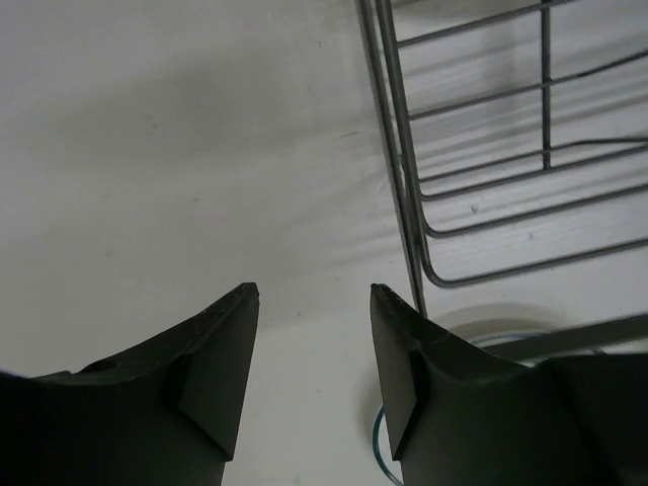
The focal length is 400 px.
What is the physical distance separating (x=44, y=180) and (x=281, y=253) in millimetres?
131

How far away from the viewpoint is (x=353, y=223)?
0.22m

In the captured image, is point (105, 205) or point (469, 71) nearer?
point (469, 71)

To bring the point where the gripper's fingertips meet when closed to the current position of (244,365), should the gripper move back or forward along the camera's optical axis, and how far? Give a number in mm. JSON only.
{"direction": "back", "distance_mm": 21}

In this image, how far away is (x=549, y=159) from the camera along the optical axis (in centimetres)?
21.0

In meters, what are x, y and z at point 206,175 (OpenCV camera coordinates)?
(-0.064, -0.038, 0.208)

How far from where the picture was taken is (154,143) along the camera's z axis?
199mm

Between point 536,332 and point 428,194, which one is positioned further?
point 536,332

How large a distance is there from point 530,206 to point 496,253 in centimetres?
3.3

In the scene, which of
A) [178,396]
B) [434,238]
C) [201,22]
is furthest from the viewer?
[434,238]

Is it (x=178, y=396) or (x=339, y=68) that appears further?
(x=339, y=68)

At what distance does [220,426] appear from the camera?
0.329ft

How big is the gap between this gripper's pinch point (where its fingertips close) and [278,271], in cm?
9.0

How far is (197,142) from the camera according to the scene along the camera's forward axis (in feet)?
0.66

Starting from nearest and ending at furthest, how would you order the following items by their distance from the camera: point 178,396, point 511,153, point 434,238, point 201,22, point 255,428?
point 178,396
point 201,22
point 511,153
point 434,238
point 255,428

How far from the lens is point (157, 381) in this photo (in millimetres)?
65

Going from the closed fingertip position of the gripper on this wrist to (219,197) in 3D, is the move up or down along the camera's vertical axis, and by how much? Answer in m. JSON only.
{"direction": "up", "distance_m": 0.044}

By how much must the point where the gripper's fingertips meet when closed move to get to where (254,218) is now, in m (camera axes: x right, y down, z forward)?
(-0.034, -0.033, 0.071)

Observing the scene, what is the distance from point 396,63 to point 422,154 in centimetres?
4.7

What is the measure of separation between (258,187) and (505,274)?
0.16 meters

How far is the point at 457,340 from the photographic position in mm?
89

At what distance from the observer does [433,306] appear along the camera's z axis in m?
0.25

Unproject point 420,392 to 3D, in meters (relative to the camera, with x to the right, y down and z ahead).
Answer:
(0.017, 0.026, 0.072)

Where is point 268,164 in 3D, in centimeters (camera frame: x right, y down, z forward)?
(-3.0, -4.4, 20.7)

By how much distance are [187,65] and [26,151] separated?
9.6 centimetres

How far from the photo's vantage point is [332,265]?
0.24 m

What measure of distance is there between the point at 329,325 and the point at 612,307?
0.19 m
